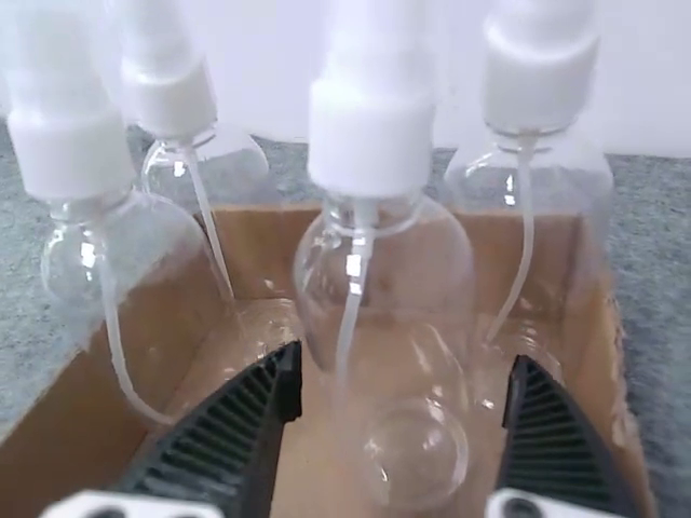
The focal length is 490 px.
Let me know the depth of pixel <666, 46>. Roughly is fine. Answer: The depth is 253 mm.
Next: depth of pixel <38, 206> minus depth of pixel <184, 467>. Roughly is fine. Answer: About 281 mm further away.
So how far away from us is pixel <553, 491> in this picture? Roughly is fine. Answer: Maybe 80 mm.
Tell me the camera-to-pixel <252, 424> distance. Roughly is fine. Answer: I'd say 88 mm.
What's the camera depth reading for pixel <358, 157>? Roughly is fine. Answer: I'd estimate 87 mm.
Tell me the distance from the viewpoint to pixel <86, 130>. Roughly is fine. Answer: The camera is 104 mm from pixel <86, 130>.
